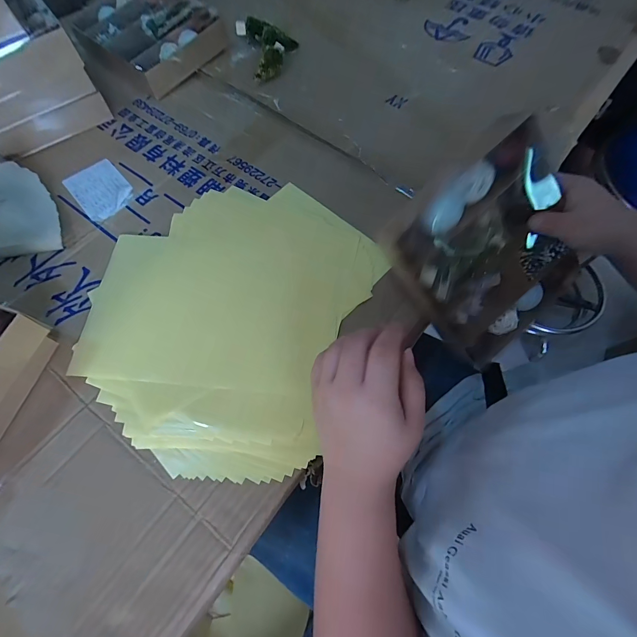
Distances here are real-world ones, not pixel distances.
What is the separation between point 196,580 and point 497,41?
0.883 meters

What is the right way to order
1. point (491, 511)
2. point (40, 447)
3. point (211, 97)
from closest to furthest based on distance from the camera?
point (491, 511) → point (40, 447) → point (211, 97)

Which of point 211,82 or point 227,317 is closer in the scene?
point 227,317

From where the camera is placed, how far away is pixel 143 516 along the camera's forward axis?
0.905ft

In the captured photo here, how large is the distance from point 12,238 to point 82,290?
0.361ft

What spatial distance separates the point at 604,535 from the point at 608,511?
0.013 m

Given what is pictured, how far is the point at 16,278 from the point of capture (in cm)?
37.5

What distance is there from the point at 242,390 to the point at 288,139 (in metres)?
0.375

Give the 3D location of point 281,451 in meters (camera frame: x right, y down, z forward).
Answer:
(-0.037, 0.129, 0.305)

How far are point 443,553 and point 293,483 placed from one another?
136mm

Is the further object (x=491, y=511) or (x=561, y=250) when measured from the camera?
(x=561, y=250)

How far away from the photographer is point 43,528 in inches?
10.50

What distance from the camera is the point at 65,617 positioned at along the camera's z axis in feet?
0.797

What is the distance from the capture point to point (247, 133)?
501 millimetres

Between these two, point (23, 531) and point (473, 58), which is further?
point (473, 58)

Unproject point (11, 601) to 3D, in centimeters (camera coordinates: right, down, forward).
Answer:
(-25.6, 23.7, 24.7)

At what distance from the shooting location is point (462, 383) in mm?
432

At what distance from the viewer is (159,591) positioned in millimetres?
251

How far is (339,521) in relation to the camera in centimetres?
24.3

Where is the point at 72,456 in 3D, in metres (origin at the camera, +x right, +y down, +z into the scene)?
(-0.238, 0.133, 0.295)

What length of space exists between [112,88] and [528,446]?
2.486ft

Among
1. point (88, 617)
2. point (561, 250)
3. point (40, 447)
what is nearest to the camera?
point (88, 617)

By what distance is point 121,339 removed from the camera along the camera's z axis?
13.53 inches
